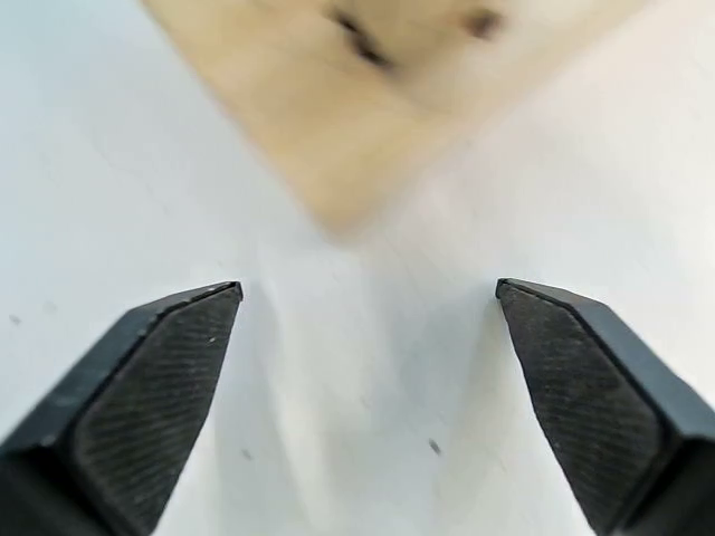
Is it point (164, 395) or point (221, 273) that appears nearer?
point (164, 395)

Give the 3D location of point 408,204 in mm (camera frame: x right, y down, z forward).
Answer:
(14, -24, 110)

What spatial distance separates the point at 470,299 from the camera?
0.338ft

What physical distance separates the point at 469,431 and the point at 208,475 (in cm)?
7.5

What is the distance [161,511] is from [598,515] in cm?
8.0

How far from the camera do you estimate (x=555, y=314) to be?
0.239 ft

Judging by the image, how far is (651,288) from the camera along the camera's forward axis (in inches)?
3.91

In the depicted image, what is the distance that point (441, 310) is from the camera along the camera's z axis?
0.338 feet

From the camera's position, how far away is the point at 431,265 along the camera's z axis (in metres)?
0.106

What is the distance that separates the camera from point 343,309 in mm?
105

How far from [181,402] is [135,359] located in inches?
0.65

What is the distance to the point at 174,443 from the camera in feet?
0.223

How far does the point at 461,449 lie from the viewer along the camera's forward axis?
93mm

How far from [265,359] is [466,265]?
0.068 m

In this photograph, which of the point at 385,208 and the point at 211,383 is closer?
the point at 211,383

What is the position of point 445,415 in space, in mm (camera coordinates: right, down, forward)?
(22, 39, 96)

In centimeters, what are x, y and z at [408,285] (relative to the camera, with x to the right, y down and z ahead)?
(1.3, 0.2, 10.5)

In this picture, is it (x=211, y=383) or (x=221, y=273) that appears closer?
(x=211, y=383)

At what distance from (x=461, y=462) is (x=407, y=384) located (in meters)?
0.024

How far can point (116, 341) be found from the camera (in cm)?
6.2

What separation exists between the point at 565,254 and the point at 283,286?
0.088 meters
